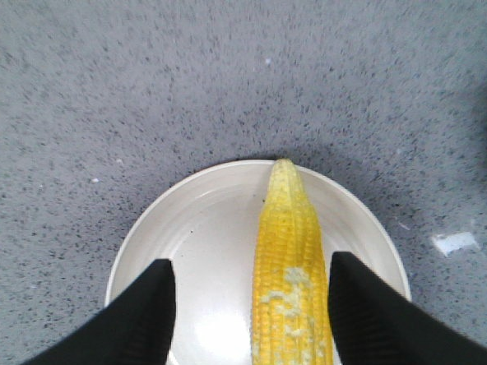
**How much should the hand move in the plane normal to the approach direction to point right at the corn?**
Right by 24 mm, down by 92 mm.

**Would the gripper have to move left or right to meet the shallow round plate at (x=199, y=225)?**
Left.

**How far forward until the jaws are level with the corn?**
About 87 mm.

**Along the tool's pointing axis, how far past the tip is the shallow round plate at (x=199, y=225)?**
About 154 mm.

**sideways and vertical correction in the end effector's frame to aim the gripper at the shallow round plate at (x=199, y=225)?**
Left by 34 mm, down by 63 mm.

